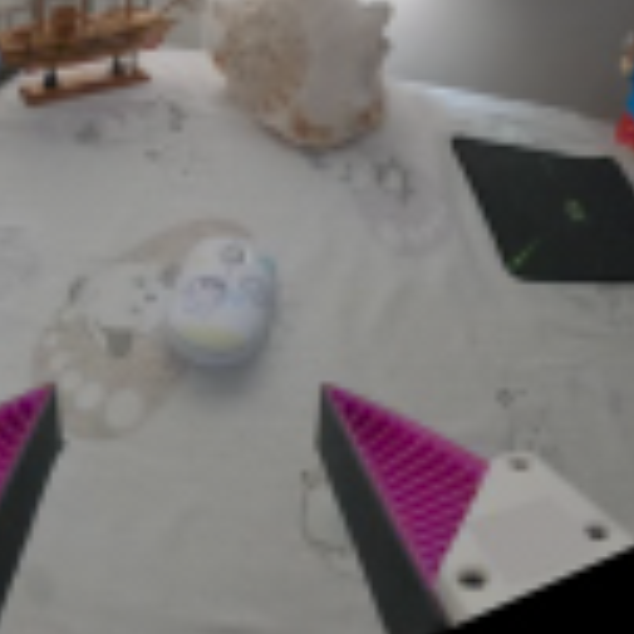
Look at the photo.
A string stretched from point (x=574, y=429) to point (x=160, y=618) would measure 275 mm.
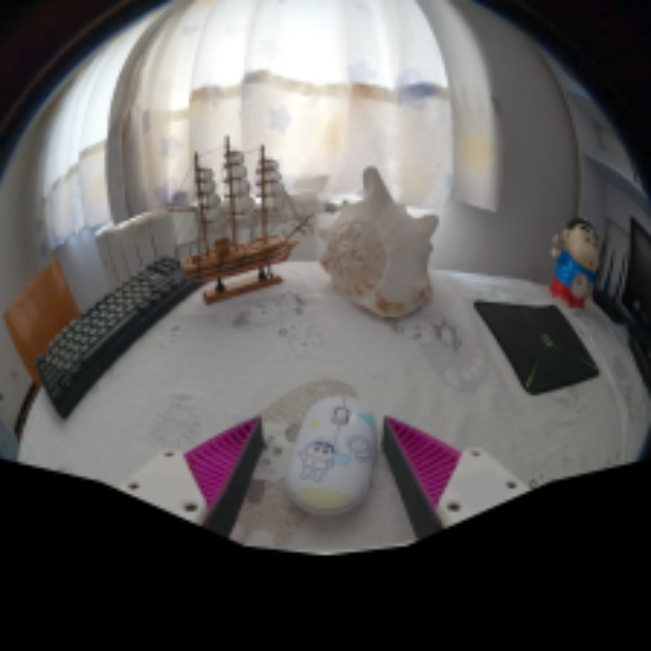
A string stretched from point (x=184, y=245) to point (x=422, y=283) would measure 331 mm.
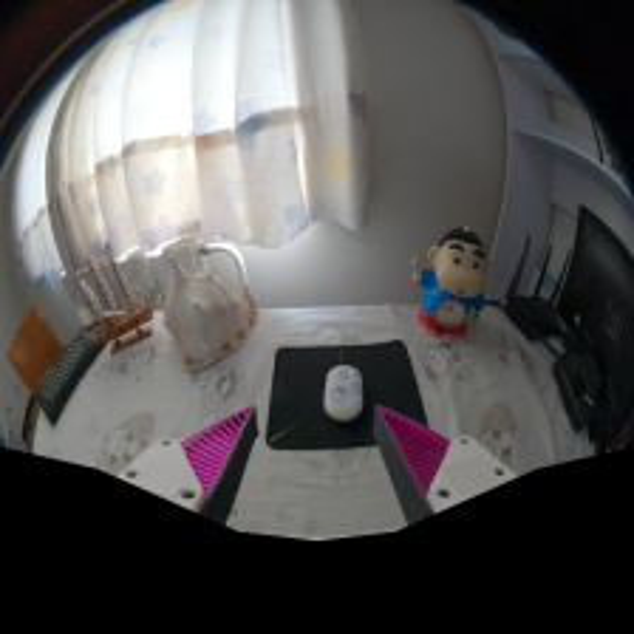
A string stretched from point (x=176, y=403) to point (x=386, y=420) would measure 385 mm.
